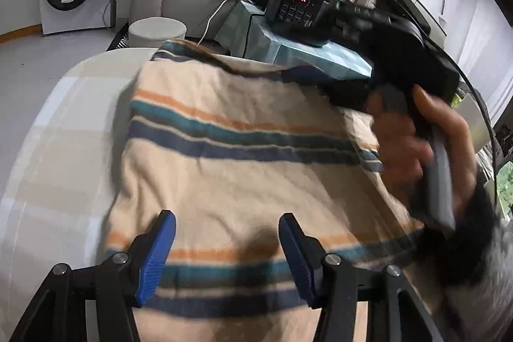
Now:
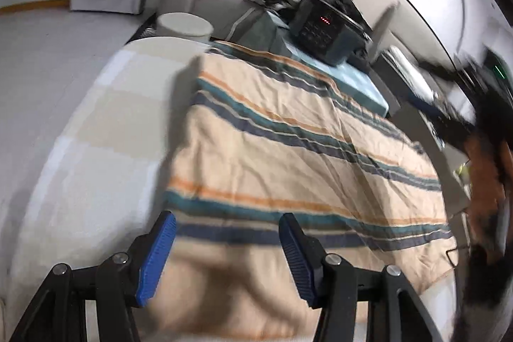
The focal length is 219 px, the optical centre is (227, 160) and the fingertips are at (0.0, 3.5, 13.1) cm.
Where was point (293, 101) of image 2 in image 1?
[267, 99]
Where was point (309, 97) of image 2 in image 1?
[287, 91]
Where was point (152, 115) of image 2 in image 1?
[93, 154]
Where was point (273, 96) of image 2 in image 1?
[240, 99]
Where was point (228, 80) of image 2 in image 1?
[176, 92]
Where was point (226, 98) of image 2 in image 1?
[171, 118]
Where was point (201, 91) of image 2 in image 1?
[136, 117]
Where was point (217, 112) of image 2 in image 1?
[158, 141]
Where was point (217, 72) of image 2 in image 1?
[158, 85]
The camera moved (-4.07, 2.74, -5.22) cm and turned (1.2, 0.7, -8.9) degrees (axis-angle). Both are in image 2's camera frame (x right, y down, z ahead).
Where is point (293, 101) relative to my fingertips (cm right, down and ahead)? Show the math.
Match in image 1: (267, 99)
Lens distortion: too large to triangulate
Depth ≈ 28.7 cm
Right of the camera ≈ 9.2 cm
Down from the camera ≈ -8.3 cm
From the fingertips = (right, down, depth) − fingertips = (9.2, -8.3, 28.7) − (0.0, 3.5, 13.1) = (9.2, -11.8, 15.6) cm
If I closed now, would that point be between the fingertips? no
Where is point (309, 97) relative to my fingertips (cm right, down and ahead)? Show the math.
Match in image 1: (287, 91)
Lens distortion: too large to triangulate
Depth ≈ 30.0 cm
Right of the camera ≈ 12.4 cm
Down from the camera ≈ -9.4 cm
From the fingertips = (right, down, depth) − fingertips = (12.4, -9.4, 30.0) − (0.0, 3.5, 13.1) = (12.4, -12.9, 16.9) cm
If I closed now, would that point be between the fingertips? no
